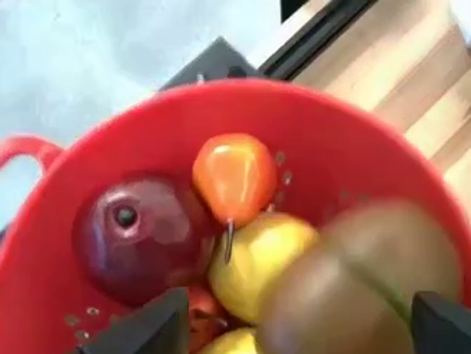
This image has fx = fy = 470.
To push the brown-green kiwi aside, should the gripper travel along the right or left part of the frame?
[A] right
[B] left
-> [A]
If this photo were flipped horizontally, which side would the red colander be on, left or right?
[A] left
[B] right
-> [B]
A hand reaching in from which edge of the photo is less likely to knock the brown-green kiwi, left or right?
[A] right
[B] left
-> [B]
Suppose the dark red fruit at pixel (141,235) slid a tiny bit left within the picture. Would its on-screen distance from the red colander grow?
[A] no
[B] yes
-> [A]
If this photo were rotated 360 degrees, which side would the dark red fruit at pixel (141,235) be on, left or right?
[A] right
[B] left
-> [B]
